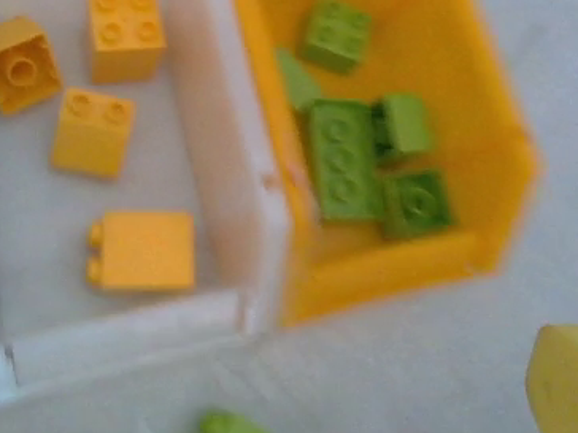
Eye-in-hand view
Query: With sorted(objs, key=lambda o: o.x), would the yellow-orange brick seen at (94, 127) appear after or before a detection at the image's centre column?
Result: Before.
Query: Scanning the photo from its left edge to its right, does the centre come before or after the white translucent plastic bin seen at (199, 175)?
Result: After.
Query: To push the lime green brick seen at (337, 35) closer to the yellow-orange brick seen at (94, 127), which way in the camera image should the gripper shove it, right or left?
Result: Left.
